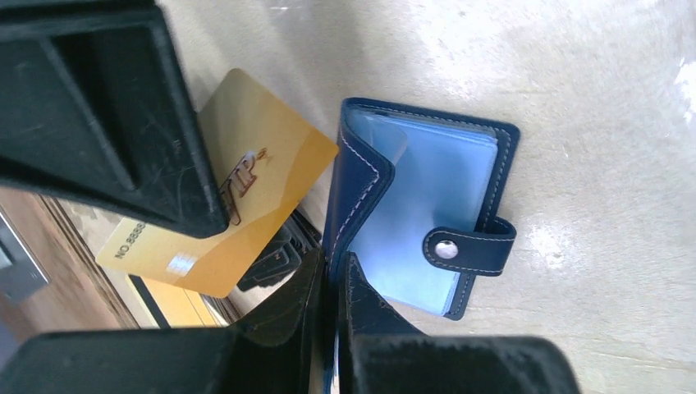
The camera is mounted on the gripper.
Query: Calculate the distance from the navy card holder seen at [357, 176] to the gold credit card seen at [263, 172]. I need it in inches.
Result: Approximately 1.5 inches.
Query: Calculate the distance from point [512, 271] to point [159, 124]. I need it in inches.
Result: Approximately 6.3 inches.
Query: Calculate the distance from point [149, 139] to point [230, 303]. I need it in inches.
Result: Approximately 7.1 inches.
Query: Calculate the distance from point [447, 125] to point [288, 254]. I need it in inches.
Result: Approximately 4.1 inches.
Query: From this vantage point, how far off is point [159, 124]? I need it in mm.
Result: Around 101 millimeters.
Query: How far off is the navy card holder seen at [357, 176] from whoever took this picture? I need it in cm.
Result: Estimated at 12.1 centimeters.
